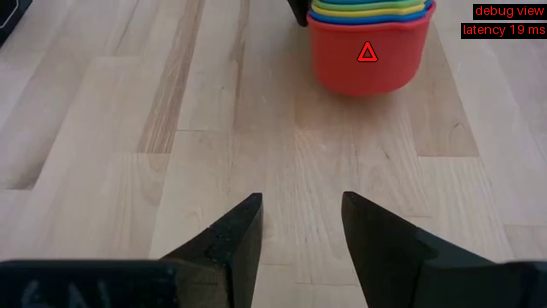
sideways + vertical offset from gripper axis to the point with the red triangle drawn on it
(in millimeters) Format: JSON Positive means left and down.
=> {"left_mm": -50, "down_mm": -57}
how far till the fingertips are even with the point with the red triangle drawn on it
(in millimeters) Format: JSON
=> {"result_mm": 99}
